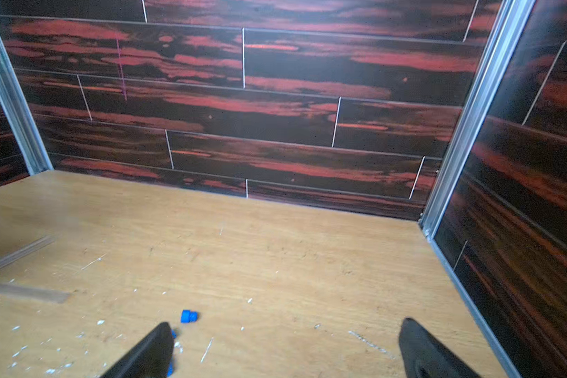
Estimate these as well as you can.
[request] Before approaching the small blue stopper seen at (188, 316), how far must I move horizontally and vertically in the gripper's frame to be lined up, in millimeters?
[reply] Move 133mm to the left and 196mm down.
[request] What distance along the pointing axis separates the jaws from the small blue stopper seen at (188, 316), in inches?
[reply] It's 6.3in.
